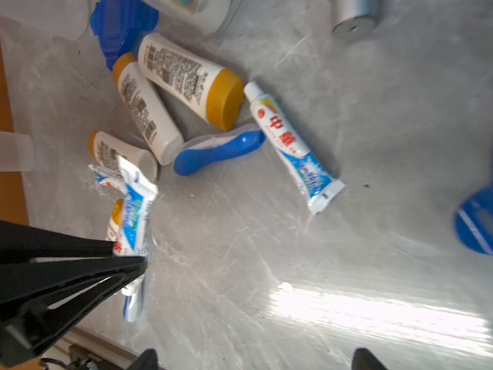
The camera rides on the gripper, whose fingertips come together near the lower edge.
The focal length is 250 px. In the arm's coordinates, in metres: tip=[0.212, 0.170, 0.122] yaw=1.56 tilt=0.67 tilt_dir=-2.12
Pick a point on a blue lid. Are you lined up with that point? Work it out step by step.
Blue lid: pixel (123, 18)
Where the gripper would land if lowered vertically: (342, 274)
Error right in the image ≈ -0.237 m
Error up in the image ≈ 0.220 m
Image right, in the arm's axes = (cos(yaw), sin(yaw)) = (cos(1.56), sin(1.56)) = (0.011, 1.000)
Image up, in the arm's axes = (-sin(yaw), cos(yaw)) = (-1.000, 0.011)
Move = error right · image right + error up · image up = -0.237 · (0.011, 1.000) + 0.220 · (-1.000, 0.011) = (-0.223, -0.235) m
Goal = tip + move = (0.212, 0.170) + (-0.223, -0.235) = (-0.011, -0.065) m
Distance to move = √((-0.223)² + (-0.235)²) = 0.324 m
Lined up (within 0.02 m)? 0.324 ≥ 0.02, so no
